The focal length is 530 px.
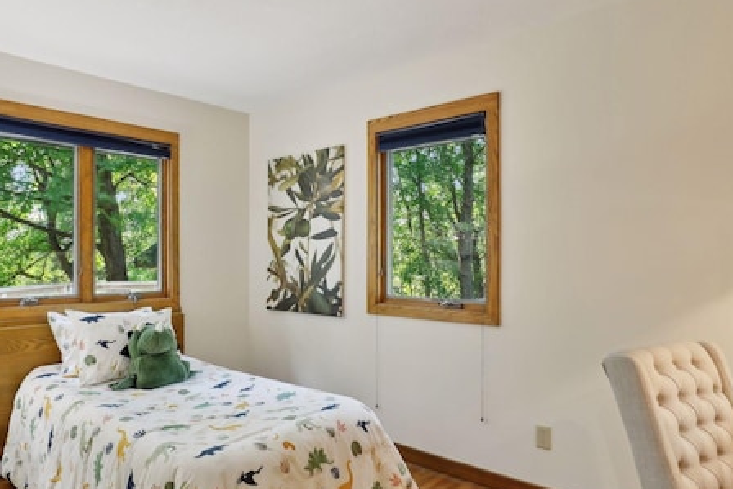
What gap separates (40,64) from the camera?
3.07 metres

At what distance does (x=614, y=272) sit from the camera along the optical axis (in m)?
2.54

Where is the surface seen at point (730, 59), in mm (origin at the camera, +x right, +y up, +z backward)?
(1456, 736, -2337)

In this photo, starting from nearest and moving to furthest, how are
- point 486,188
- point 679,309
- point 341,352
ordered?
point 679,309 < point 486,188 < point 341,352

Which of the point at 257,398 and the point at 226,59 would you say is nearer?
the point at 257,398

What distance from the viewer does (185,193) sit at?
3.77 metres

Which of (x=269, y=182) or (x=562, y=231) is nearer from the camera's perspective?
(x=562, y=231)

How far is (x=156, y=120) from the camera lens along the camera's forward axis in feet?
11.9

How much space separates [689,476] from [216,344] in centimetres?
315

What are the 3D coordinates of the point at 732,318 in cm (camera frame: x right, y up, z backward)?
(147, -31, -227)

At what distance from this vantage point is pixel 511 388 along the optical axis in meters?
2.81

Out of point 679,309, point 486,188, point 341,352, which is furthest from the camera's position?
point 341,352

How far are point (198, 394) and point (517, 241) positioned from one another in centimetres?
180

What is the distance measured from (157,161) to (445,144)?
2.00 m

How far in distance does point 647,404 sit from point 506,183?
159 cm

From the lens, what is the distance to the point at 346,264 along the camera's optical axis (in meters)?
3.55

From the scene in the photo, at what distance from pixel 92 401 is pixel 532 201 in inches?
92.6

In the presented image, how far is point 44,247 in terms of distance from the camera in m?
3.11

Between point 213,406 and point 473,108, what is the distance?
6.77 ft

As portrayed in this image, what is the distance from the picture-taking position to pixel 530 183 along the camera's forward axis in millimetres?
2812

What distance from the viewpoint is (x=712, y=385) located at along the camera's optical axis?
70.9 inches

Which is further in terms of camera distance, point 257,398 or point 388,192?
point 388,192

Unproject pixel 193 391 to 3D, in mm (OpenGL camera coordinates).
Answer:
(-868, -739, -2555)
